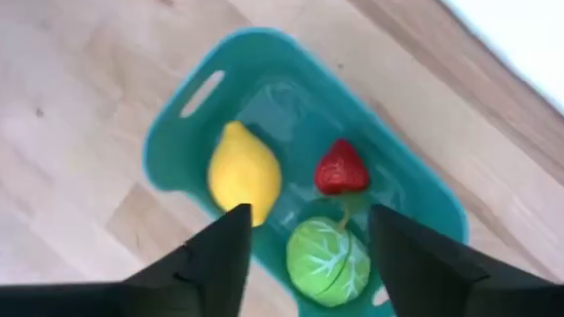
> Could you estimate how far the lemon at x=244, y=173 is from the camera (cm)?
~16.6 centimeters
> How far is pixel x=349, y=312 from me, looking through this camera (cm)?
~15.5 centimeters
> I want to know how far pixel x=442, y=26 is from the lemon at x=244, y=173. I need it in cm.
~13.7 centimeters
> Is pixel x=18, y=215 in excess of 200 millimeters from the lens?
yep
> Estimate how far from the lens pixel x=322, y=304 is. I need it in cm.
~16.1 centimeters
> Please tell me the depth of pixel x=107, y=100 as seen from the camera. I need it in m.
~0.221 meters
